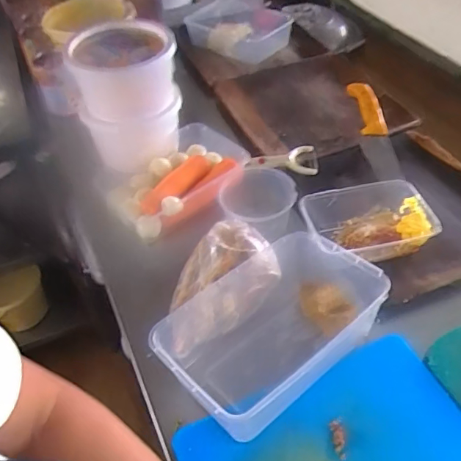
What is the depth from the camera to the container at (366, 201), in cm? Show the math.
Opposite edges: (310, 233), (434, 212)
Physical size parallel to the image plane ≈ 18.2 cm
Size in pixels = sqrt((434 - 310)^2 + (233 - 212)^2) = 126 px
Focal length ≈ 490 px
Depth = focal length * physical size / size in pixels = 490 * 18.2 / 126 = 70.8 cm
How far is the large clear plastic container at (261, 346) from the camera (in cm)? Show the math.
Opposite edges: (204, 409), (370, 262)
Physical size parallel to the image plane ≈ 26.7 cm
Size in pixels = sqrt((370 - 204)^2 + (409 - 262)^2) = 222 px
Depth = focal length * physical size / size in pixels = 490 * 26.7 / 222 = 58.9 cm
